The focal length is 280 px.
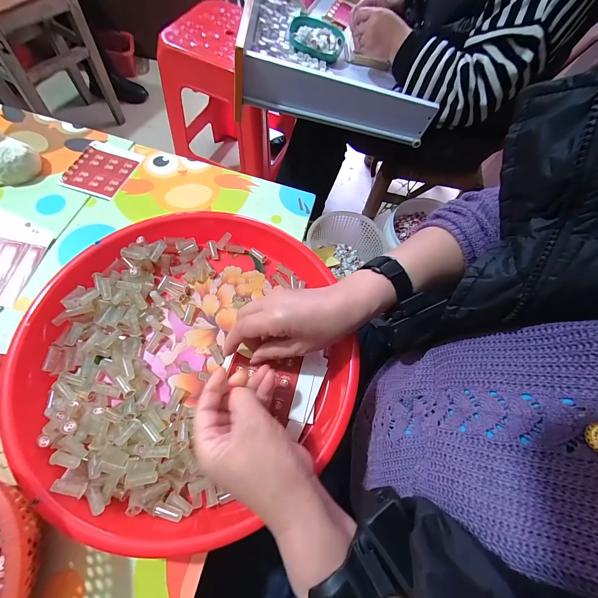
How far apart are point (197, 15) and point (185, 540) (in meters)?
1.142

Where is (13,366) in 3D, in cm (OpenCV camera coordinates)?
(-26.5, 6.2, 25.5)

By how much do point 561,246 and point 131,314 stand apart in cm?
37.1

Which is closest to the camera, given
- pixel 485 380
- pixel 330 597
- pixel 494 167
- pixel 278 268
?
pixel 330 597

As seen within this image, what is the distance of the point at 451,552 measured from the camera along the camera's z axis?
0.410 feet

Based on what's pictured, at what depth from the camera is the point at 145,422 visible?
263mm

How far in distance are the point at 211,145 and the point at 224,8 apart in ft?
1.674

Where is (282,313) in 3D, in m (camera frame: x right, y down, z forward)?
(-0.015, 0.013, 0.252)

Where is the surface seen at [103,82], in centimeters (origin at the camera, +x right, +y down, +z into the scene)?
(-78.1, -86.6, 110.3)

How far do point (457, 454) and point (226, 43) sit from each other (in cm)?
98.7

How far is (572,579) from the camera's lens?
126 mm

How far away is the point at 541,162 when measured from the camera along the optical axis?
0.526ft

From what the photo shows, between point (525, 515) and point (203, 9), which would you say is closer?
point (525, 515)

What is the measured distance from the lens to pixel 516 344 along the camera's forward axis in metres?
0.200

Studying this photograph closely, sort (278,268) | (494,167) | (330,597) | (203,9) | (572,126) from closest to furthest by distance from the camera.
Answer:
(572,126), (330,597), (278,268), (203,9), (494,167)

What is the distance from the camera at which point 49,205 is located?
37.2 cm

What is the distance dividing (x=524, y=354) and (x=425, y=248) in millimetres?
143

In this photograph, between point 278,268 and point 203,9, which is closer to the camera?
point 278,268

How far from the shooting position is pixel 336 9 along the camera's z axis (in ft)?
2.391

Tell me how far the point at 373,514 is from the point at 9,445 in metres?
0.295

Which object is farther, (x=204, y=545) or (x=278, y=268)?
(x=278, y=268)

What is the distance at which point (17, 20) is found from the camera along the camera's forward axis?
0.815 m

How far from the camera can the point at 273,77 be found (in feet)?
1.688
